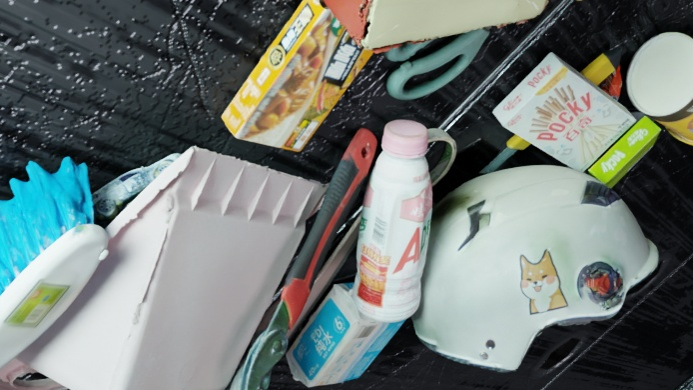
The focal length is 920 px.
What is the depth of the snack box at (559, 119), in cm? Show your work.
Endpoints: (494, 116), (634, 116)
Physical size ≈ 14.5 cm
Size in the image = 634 - 494 = 140 px
Depth = focal length · physical size / size in the image = 920 · 14.5 / 140 = 95.3 cm
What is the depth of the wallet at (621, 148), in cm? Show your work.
Endpoints: (597, 180), (655, 122)
Physical size ≈ 10.0 cm
Size in the image = √((655 - 597)² + (180 - 122)²) = 82 px
Depth = focal length · physical size / size in the image = 920 · 10.0 / 82 = 112.2 cm
